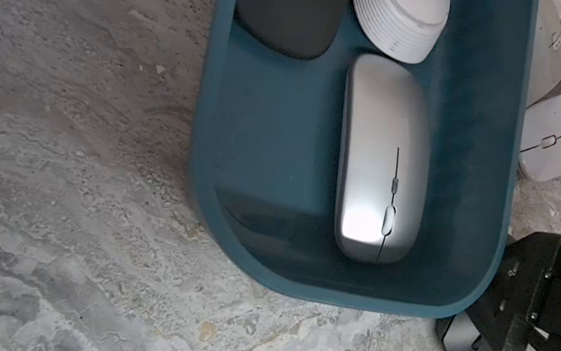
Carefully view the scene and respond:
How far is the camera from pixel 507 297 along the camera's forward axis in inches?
8.53

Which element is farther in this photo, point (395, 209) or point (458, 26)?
point (458, 26)

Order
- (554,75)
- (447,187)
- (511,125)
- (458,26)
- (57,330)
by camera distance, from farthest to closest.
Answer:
1. (554,75)
2. (458,26)
3. (447,187)
4. (511,125)
5. (57,330)

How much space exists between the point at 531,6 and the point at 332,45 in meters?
0.113

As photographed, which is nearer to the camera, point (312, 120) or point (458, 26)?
point (312, 120)

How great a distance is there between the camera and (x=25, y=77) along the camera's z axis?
0.208m

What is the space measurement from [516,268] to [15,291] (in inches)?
9.00

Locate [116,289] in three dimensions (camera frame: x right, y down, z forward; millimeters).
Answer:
(-66, 47, 209)

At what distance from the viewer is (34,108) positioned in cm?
20.8

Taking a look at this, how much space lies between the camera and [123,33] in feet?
0.732

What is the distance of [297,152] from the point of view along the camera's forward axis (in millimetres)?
245

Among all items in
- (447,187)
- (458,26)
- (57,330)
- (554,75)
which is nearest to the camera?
(57,330)

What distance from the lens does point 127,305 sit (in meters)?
0.209

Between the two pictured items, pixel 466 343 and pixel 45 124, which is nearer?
pixel 45 124

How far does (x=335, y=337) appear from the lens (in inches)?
9.59

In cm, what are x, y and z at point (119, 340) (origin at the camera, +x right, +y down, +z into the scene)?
(-6.6, 6.7, 20.7)

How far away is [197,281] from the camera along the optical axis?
22.1 cm

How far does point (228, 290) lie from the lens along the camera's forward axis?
0.740 ft

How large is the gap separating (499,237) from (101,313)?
0.623 feet

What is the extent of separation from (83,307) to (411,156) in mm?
168

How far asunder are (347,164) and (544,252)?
11.6 cm

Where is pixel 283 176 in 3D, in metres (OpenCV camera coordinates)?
(0.003, 0.002, 0.240)
